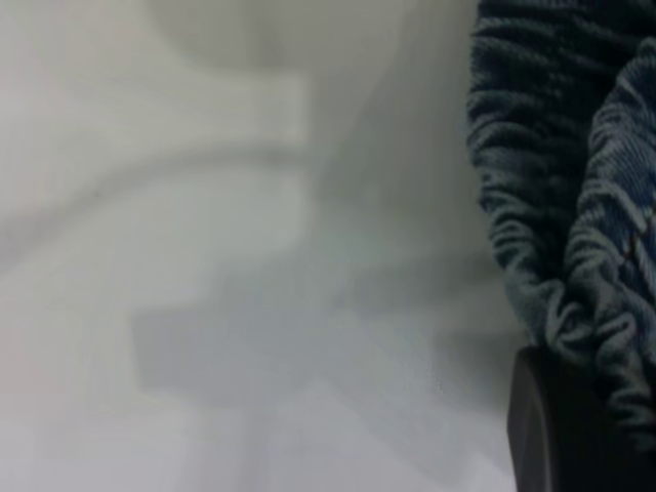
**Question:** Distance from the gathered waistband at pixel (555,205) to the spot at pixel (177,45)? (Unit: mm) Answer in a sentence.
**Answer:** The distance of the spot at pixel (177,45) from the gathered waistband at pixel (555,205) is about 85 mm.

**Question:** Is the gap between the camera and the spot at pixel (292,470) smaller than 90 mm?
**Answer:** No

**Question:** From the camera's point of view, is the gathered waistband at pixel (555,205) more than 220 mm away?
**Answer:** No

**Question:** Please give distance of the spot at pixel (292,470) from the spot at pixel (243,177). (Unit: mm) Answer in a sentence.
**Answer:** The actual distance between the spot at pixel (292,470) and the spot at pixel (243,177) is close to 71 mm.

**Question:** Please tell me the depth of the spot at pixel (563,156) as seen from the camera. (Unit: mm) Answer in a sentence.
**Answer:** Relative to the camera, the spot at pixel (563,156) sits at a depth of 129 mm.

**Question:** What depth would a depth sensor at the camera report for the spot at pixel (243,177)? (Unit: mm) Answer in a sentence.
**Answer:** The distance between the camera and the spot at pixel (243,177) comes out to 139 mm.

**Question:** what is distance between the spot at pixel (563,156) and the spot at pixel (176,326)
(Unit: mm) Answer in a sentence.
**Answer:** The direct distance between the spot at pixel (563,156) and the spot at pixel (176,326) works out to 92 mm.

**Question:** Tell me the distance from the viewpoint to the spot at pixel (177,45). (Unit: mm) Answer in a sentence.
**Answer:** In camera coordinates, the spot at pixel (177,45) has a depth of 134 mm.

